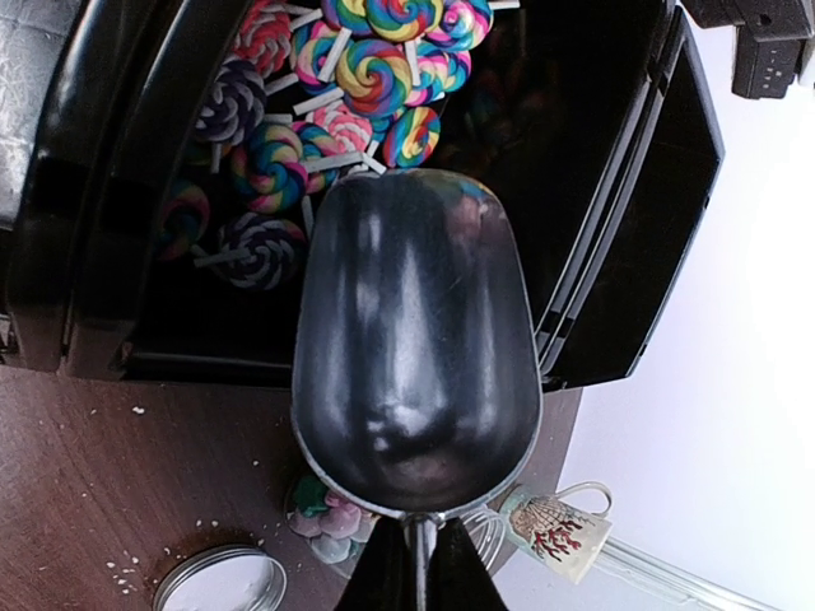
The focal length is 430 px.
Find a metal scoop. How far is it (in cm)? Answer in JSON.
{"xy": [417, 388], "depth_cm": 9.4}
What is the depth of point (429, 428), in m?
0.092
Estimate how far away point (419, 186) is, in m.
0.108
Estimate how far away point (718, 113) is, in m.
0.396
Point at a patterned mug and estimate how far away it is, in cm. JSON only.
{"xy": [562, 535], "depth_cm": 44.9}
